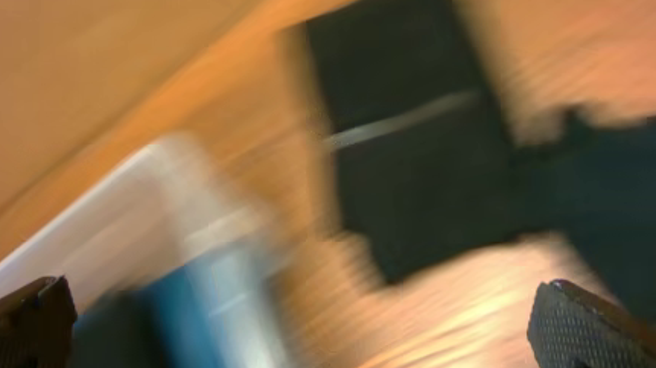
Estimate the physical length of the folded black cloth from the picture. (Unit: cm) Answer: 21.9 centimetres
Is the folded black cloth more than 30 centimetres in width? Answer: Nope
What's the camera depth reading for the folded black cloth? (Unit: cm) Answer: 37.2 centimetres
